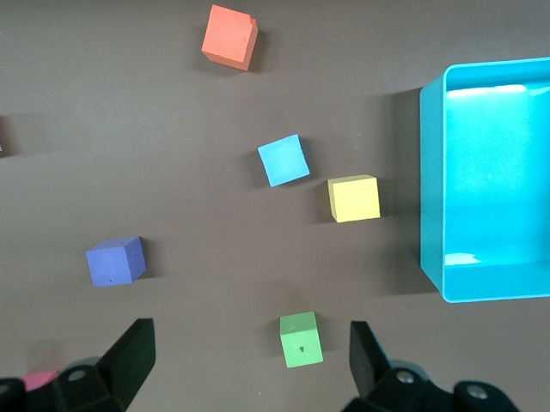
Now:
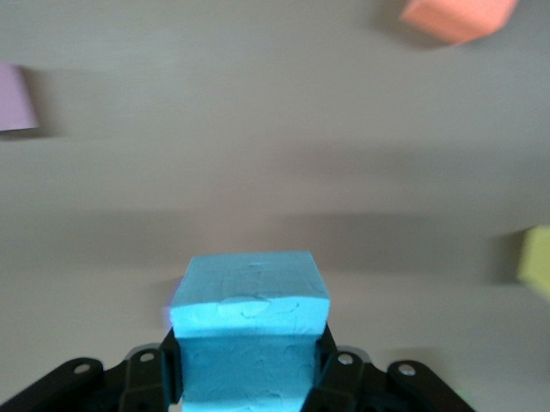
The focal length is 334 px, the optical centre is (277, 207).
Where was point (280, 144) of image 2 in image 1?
[149, 147]
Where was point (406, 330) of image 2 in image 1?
[258, 269]
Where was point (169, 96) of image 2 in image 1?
[78, 126]
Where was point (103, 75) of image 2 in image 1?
[38, 117]
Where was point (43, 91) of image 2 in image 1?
[2, 130]
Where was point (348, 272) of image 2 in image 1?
[208, 229]
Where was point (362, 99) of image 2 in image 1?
[193, 114]
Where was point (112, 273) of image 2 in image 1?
[53, 247]
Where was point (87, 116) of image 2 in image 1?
[30, 143]
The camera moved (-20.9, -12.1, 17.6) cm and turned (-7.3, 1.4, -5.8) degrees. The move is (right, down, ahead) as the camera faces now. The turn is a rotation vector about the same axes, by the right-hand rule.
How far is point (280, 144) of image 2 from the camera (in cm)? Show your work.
Match in image 1: (149, 147)
Lens distortion: small
Without the rotation = (149, 147) rotated by (7.3, -1.4, 5.8) degrees = (144, 87)
Shift in x = 144 - 280 = -136 px
Pixels from centre = 144 - 277 = -133 px
Depth = (focal length · move right - pixels from centre · move ahead) / shift = (334 · (-20.9) - (-133) · 17.6) / (-136) = (-6980.6 - (-2340.8)) / (-136) = -4639.8 / (-136) = 34.1 cm
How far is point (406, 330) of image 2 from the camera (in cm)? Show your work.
Match in image 1: (258, 269)
Lens distortion: small
Without the rotation = (258, 269) rotated by (7.3, -1.4, 5.8) degrees = (246, 223)
Shift in x = 246 - 406 = -160 px
Pixels from centre = 246 - 277 = -31 px
Depth = (focal length · move right - pixels from centre · move ahead) / shift = (334 · (-20.9) - (-31) · 17.6) / (-160) = (-6980.6 - (-545.6)) / (-160) = -6435 / (-160) = 40.2 cm
